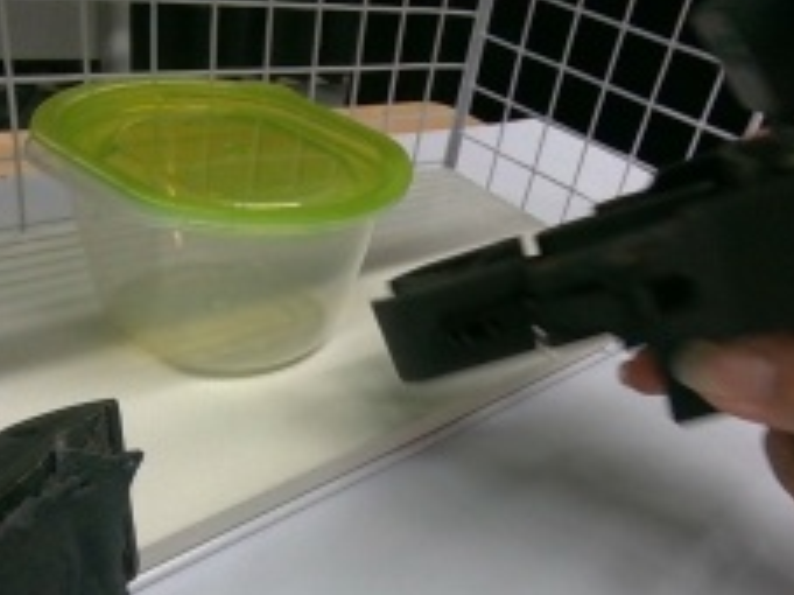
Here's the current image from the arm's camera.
The tub located at (225,278) less wide than 190mm? Reply YES or NO. -> YES
What's the camera's distance to the lime-green lid located at (218,148)? Use a full sentence. -> The scene depth at the lime-green lid located at (218,148) is 253mm.
Any idea how far the tub located at (225,278) is from the lime-green lid located at (218,148)? Use a full sentence. -> The distance separating the tub located at (225,278) and the lime-green lid located at (218,148) is roughly 69mm.
